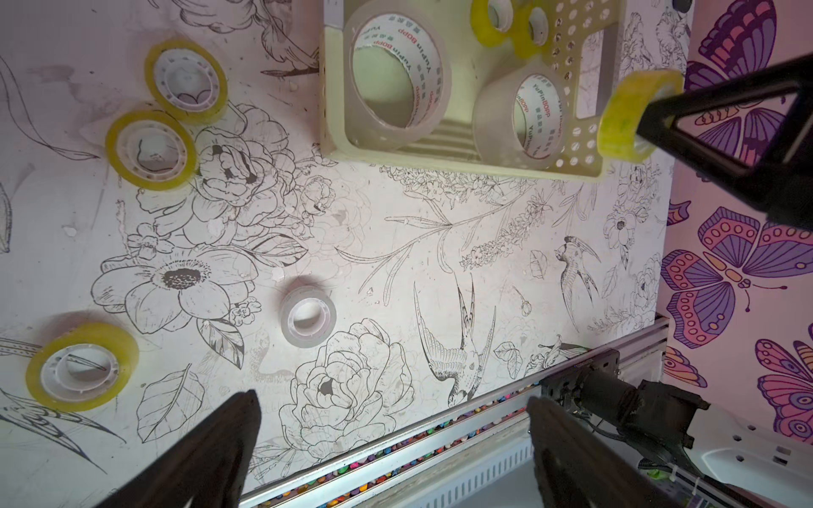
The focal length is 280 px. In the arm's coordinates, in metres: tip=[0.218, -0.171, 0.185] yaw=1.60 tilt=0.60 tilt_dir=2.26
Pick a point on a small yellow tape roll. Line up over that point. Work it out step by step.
Small yellow tape roll: pixel (63, 392)
Where the gripper would land: (300, 292)
Offset right in the image ≈ -0.147 m
Offset up in the image ≈ -0.045 m
Image right, in the arm's axes = (cos(yaw), sin(yaw)) = (cos(1.60), sin(1.60)) = (-0.029, 1.000)
Image up, in the arm's axes = (-sin(yaw), cos(yaw)) = (-1.000, -0.029)
Move = offset right × image right + offset up × image up = -0.147 × (-0.029, 1.000) + (-0.045) × (-1.000, -0.029) = (0.049, -0.146) m
Goal = tip + move = (0.218, -0.171) + (0.049, -0.146) = (0.267, -0.317) m
Distance to move = √(0.049² + (-0.146)²) = 0.154 m
Lined up already (within 0.02 m)? 0.154 ≥ 0.02, so no
